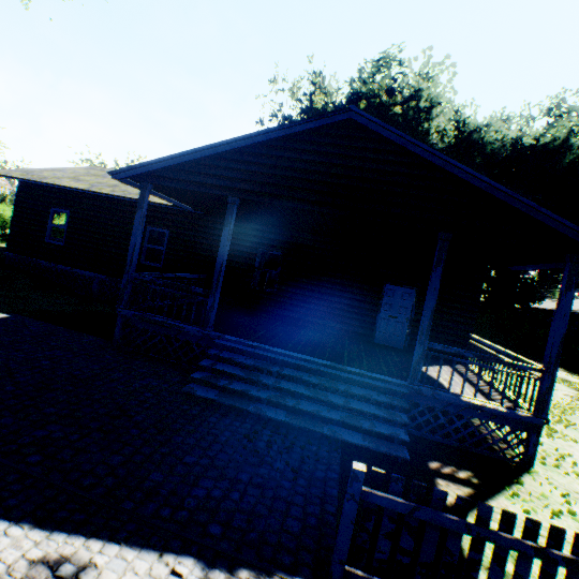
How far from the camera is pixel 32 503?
12.2 feet

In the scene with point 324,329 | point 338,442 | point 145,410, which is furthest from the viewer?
point 324,329

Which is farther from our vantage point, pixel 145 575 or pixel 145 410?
pixel 145 410

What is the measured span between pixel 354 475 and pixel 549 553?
1.73m

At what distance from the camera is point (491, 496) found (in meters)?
6.04

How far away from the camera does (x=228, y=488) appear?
4715mm

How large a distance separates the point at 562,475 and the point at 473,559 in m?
5.85

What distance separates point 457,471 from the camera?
6.66m

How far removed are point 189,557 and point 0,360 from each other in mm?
6028

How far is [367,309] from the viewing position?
1279 centimetres

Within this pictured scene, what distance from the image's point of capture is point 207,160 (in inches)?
333

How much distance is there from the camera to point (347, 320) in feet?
42.4

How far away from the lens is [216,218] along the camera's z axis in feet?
45.0

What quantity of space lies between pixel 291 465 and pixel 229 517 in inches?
60.5

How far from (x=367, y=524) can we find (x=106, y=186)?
1564cm

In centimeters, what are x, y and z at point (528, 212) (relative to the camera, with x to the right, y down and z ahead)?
(464, -152, 679)

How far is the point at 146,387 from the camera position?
717 cm

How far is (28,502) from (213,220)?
11.2m

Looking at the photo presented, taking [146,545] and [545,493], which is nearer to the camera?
[146,545]

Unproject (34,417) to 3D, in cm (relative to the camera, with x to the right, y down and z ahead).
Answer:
(-392, 195, 525)

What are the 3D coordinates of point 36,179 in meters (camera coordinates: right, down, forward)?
(-10.65, -4.67, 13.83)

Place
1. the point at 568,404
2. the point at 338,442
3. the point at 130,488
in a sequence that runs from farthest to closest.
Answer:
1. the point at 568,404
2. the point at 338,442
3. the point at 130,488

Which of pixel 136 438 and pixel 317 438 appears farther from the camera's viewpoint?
pixel 317 438
